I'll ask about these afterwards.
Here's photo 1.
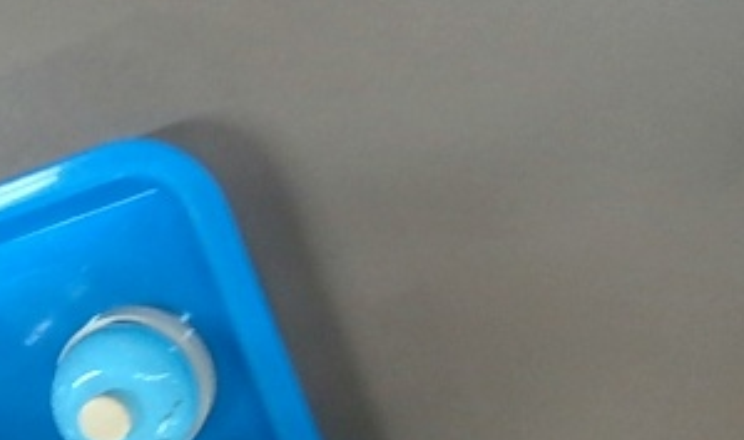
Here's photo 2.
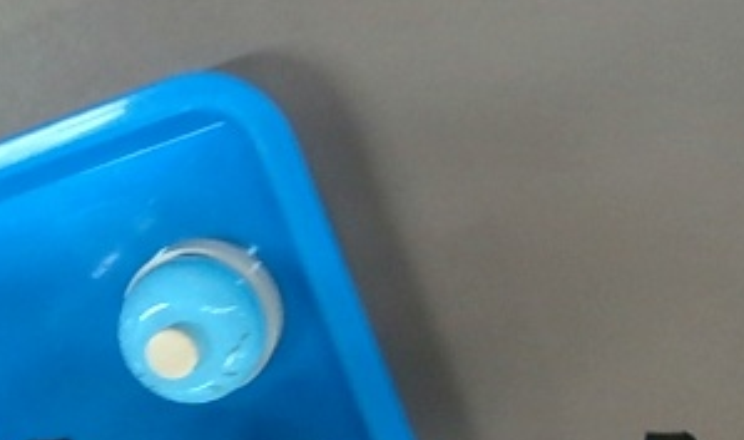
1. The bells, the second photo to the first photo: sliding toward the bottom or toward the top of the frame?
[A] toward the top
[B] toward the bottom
B
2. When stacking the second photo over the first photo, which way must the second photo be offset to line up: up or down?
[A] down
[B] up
A
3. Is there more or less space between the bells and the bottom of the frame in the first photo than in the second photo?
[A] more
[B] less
B
